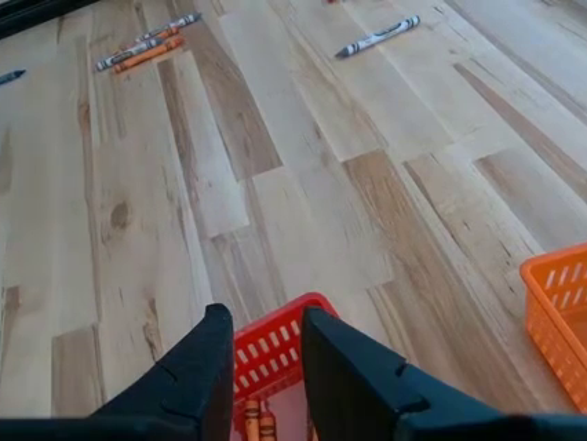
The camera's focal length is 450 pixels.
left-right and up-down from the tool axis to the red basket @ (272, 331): Right 0.01 m and down 0.08 m.
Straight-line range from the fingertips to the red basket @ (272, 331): 0.15 m.
